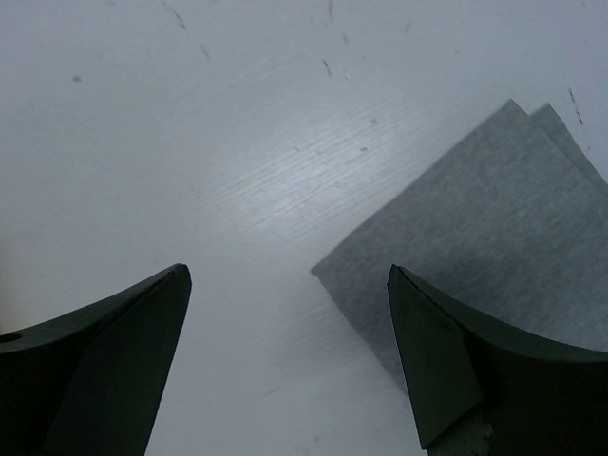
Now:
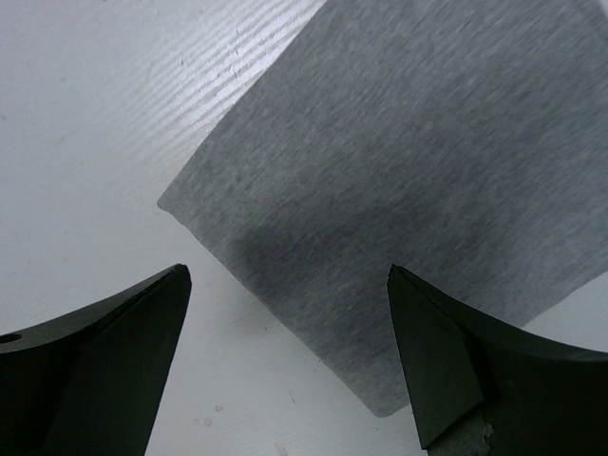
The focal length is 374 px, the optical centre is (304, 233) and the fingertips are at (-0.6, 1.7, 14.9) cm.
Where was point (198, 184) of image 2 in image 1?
[341, 260]
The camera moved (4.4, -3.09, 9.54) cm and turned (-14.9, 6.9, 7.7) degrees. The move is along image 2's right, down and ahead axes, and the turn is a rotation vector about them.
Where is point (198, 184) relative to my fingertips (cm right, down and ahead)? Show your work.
Match in image 1: (341, 260)
Lens distortion: small
Without the rotation = (341, 260) rotated by (14.9, -6.9, -7.7) degrees = (293, 160)
Shift in x = 293 - 198 = 95 px
Pixels from centre = 293 - 304 = -11 px
Depth = (focal length × move right - pixels from centre × move ahead) / shift = (374 × 4.4 - (-11) × 9.54) / 95 = (1645.6 - (-104.94)) / 95 = 1750.54 / 95 = 18.4 cm
Right of the camera = (x - centre x) × depth / focal length = (198 - 304) × 18.4 / 374 = -5.2 cm
Down from the camera = (y - centre y) × depth / focal length = (184 - 233) × 18.4 / 374 = -2.4 cm
Offset = (right, down, depth) - fingertips = (-5.2, -2.4, 18.4) - (-0.6, 1.7, 14.9) = (-4.6, -4.1, 3.5) cm
If I closed now, would that point be between the fingertips? no
